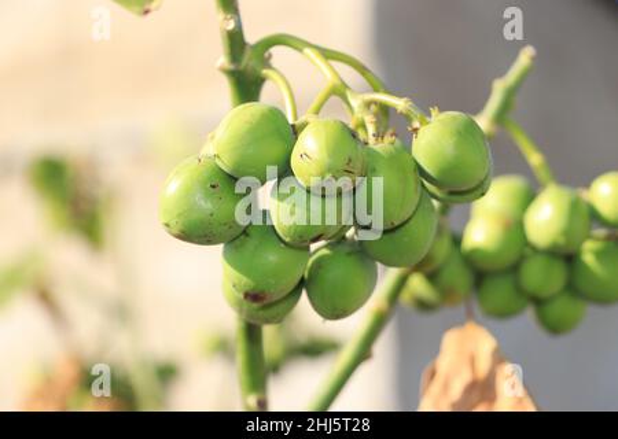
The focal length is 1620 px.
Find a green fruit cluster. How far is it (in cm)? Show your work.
Pixel: (326, 207)
Endpoints: (161, 218), (485, 188)
Size in the image = √((485 - 161)² + (218 - 188)²) = 325 px
True size ≈ 9.0 cm
Distance from the camera = focal length · true size / size in the image = 1620 · 9.0 / 325 = 44.9 cm
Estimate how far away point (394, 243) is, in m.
0.454
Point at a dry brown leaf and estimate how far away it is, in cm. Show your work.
Pixel: (473, 376)
Endpoints: (430, 364), (533, 402)
Size in the image = √((533 - 430)² + (402 - 364)²) = 110 px
True size ≈ 3.6 cm
Distance from the camera = focal length · true size / size in the image = 1620 · 3.6 / 110 = 53.0 cm
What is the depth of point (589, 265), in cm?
57.1
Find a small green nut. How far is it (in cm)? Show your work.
Pixel: (201, 203)
Endpoints: (183, 161), (216, 243)
Size in the image = √((216 - 183)² + (243 - 161)²) = 88 px
True size ≈ 2.4 cm
Distance from the camera = focal length · true size / size in the image = 1620 · 2.4 / 88 = 44.2 cm
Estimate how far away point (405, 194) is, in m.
0.438
